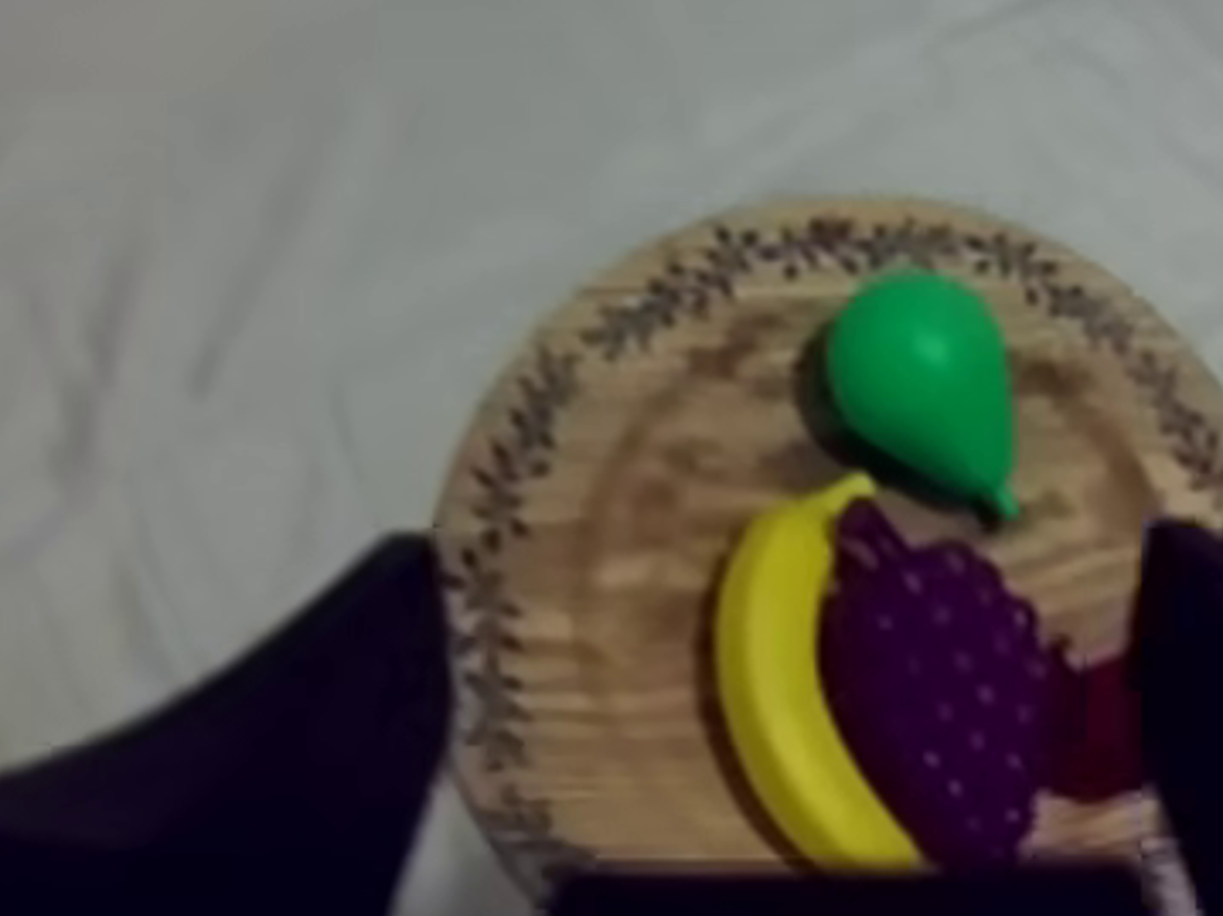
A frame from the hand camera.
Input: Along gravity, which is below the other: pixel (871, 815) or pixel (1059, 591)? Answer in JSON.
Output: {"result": "pixel (1059, 591)"}
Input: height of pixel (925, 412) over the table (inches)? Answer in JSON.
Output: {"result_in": 1.8}
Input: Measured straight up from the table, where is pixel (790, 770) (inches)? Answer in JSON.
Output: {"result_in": 1.3}
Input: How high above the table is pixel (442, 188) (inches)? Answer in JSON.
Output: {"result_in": 0.0}
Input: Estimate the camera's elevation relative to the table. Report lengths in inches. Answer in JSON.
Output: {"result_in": 18.3}
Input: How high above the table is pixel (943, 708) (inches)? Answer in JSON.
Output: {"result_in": 1.7}
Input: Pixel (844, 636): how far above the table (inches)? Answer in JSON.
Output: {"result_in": 1.5}
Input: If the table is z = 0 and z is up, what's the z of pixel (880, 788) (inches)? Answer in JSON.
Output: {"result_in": 1.2}
